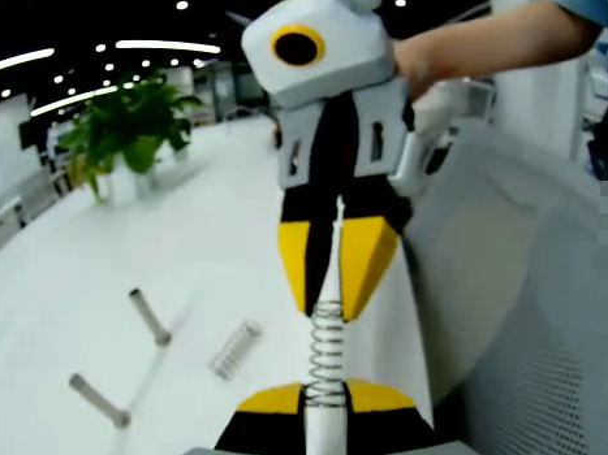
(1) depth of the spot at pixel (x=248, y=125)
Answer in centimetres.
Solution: 138 cm.
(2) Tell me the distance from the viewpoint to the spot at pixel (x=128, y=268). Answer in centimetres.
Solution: 32 cm.
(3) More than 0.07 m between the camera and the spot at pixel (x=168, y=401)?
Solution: Yes.
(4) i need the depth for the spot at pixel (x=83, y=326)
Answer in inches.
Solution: 9 in.
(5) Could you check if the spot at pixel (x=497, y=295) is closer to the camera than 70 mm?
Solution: No.
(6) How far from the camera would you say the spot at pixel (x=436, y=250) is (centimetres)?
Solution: 25 cm.
